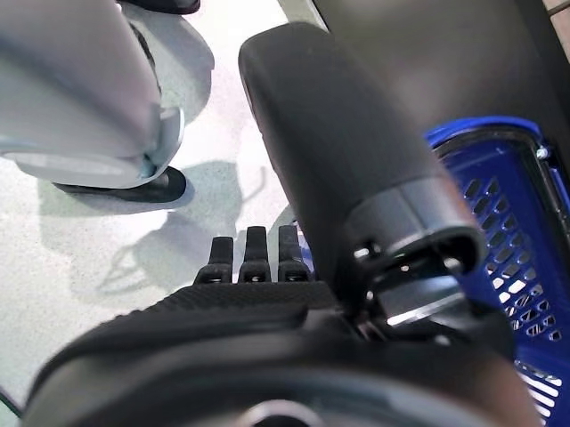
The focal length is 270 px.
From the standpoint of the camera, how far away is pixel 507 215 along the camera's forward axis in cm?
34.9

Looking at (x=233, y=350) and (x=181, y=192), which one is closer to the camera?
(x=233, y=350)

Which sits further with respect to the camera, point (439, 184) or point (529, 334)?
point (529, 334)

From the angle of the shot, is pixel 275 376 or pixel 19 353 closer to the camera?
pixel 275 376

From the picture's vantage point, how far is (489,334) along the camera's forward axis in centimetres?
5.3

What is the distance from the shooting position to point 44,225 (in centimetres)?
40.4

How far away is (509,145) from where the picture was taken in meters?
0.292

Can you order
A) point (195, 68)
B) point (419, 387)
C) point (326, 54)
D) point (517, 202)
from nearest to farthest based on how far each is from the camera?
1. point (419, 387)
2. point (326, 54)
3. point (517, 202)
4. point (195, 68)

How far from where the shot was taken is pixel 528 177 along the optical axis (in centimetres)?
30.4

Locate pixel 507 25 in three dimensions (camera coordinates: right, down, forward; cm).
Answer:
(23.9, -19.4, 28.8)

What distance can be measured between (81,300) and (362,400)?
1.659ft

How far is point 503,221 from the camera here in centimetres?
35.8

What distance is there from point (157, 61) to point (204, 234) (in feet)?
0.996

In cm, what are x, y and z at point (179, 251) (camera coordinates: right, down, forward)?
(-17.6, 7.6, 45.8)

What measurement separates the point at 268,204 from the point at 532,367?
0.469 meters

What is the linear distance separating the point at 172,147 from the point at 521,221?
16.07 inches

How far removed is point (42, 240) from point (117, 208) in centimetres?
11.1

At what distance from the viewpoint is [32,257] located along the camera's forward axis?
0.399m

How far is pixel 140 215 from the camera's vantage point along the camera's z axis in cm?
44.3

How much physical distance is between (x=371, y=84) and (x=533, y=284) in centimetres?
46.0

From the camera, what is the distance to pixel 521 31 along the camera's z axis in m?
0.280

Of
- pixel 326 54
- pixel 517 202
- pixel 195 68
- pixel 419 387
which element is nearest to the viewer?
pixel 419 387

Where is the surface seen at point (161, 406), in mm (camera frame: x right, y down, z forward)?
(-19, 31, 41)
